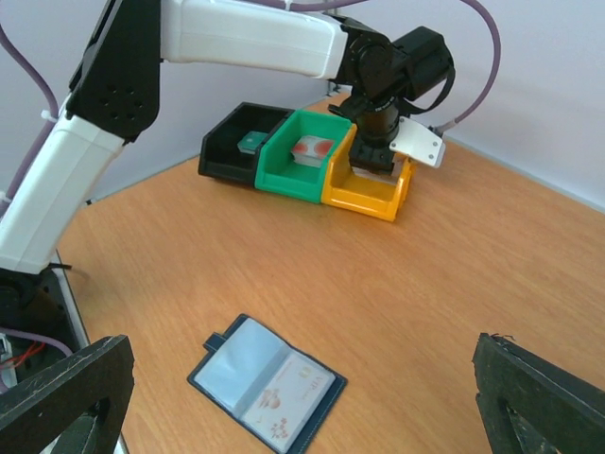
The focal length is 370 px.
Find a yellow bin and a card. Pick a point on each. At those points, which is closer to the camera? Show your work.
Yellow bin: pixel (347, 191), depth ≈ 57.3 cm
Card: pixel (286, 402), depth ≈ 39.5 cm
Comparison: 39.5 < 57.3
Closer to the camera: card
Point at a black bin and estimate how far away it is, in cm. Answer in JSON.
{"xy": [223, 161], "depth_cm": 72.1}
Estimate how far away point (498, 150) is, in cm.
68.6
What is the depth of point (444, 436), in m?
0.37
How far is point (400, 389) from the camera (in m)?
0.41
